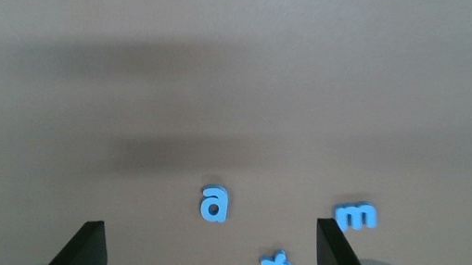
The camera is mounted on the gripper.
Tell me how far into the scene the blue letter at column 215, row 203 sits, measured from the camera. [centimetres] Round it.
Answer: It's 32 cm away.
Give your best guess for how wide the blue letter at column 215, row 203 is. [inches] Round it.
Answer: I'd say 1 in.
